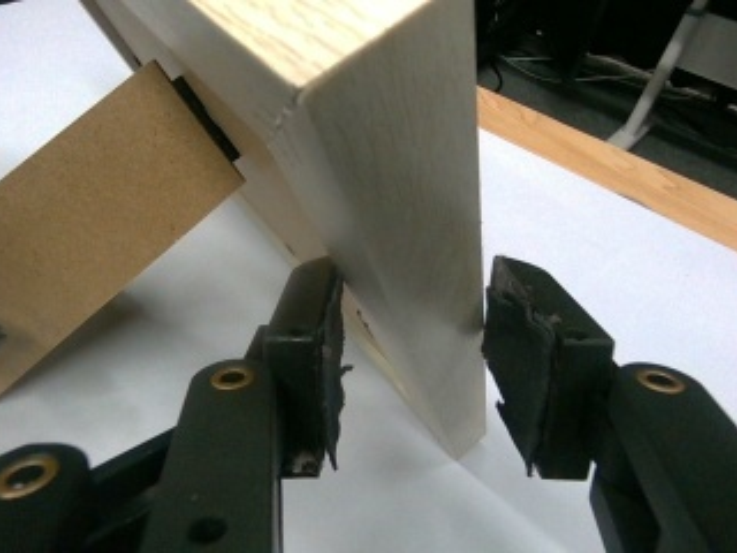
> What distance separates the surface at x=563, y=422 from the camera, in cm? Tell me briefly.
In camera coordinates, the surface at x=563, y=422 has a depth of 7.6 centimetres.
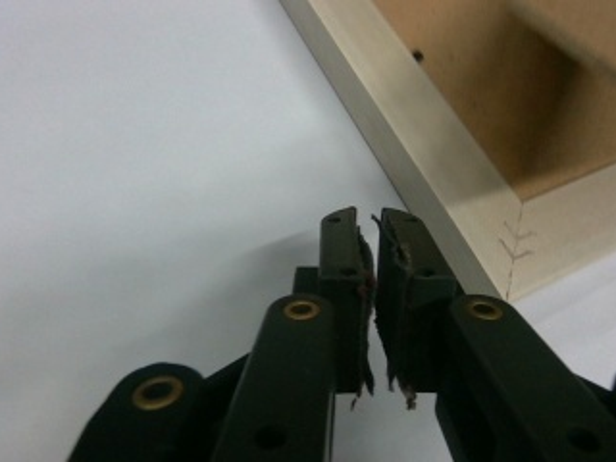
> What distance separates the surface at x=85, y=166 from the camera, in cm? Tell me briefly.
In camera coordinates, the surface at x=85, y=166 has a depth of 16.9 centimetres.
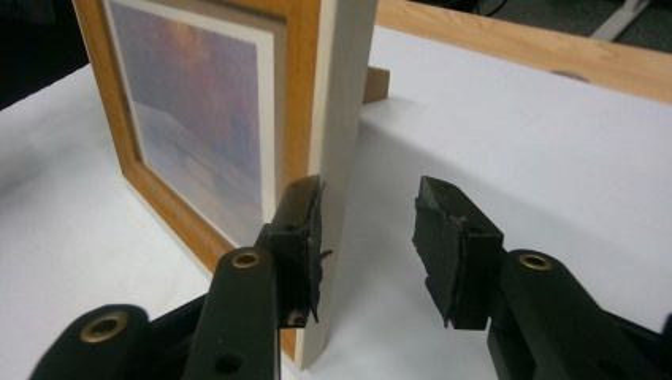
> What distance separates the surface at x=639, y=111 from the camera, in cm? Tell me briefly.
In camera coordinates, the surface at x=639, y=111 has a depth of 25.6 centimetres.
